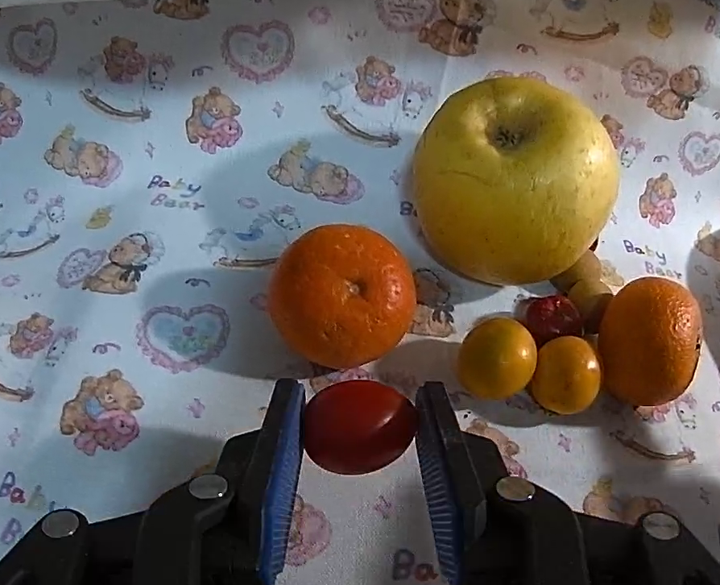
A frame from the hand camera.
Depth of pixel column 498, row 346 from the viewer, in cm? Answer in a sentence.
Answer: Relative to the camera, pixel column 498, row 346 sits at a depth of 16.1 cm.
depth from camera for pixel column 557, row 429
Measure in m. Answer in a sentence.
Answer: The camera sees pixel column 557, row 429 at a depth of 0.170 m.
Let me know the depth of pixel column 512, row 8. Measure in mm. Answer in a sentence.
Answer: Pixel column 512, row 8 appears at a camera distance of 195 mm.
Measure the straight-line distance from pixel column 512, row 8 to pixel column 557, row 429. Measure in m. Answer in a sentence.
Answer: From pixel column 512, row 8 to pixel column 557, row 429 it is 0.185 m.
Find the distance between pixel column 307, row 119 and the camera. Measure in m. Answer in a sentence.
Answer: From the viewpoint of this photo, pixel column 307, row 119 is 0.239 m away.
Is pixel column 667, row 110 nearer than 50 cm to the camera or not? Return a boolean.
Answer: true
